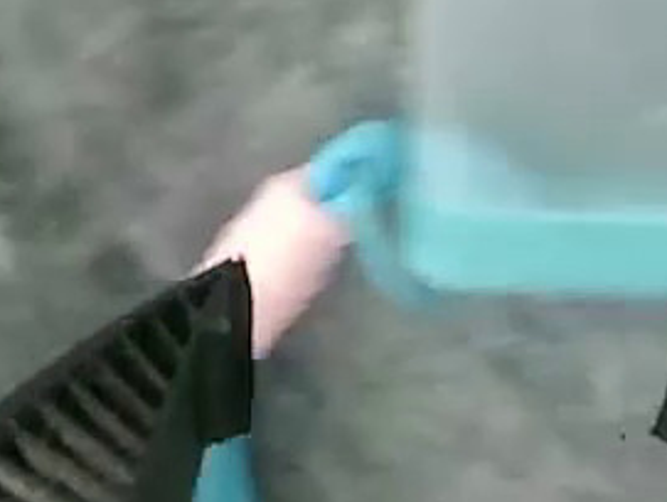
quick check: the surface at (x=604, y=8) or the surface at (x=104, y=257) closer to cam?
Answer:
surface at (x=604, y=8)
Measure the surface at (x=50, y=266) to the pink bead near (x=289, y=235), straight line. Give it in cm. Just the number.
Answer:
4.2
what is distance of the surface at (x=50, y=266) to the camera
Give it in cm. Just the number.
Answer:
17.4
